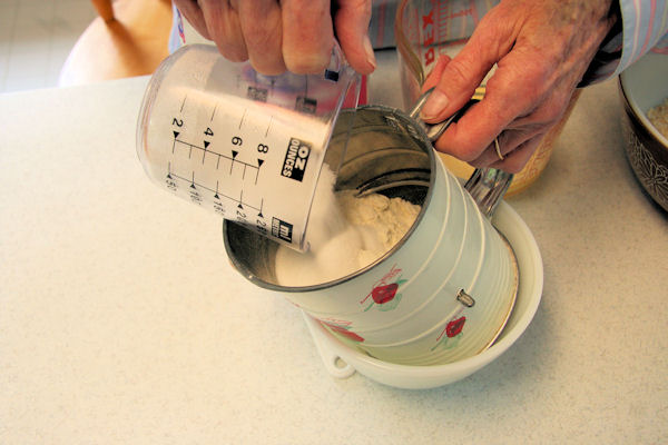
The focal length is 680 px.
Query: Let me know the depth of the plastic measuring cup at column 242, row 136. In m, please.
Result: Roughly 0.359m
Query: Find the true width of the plastic measuring cup at column 242, row 136. In m, please.
Result: Roughly 0.078m
Query: What is the depth value of the white ceramic bowl at column 462, row 367 in m?
Result: Roughly 0.417m
